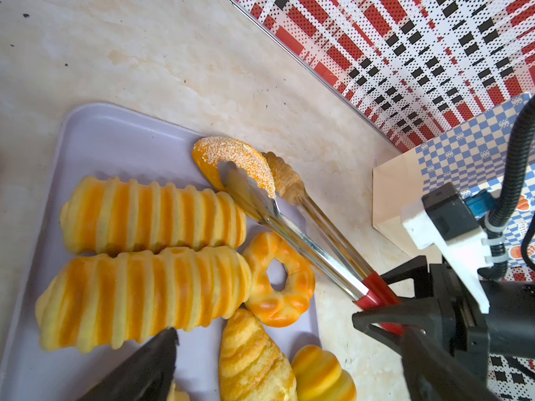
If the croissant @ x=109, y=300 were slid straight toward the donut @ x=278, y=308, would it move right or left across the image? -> Right.
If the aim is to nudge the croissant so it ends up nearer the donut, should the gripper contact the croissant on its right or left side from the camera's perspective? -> Left.
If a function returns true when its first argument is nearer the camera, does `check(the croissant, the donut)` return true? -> Yes.
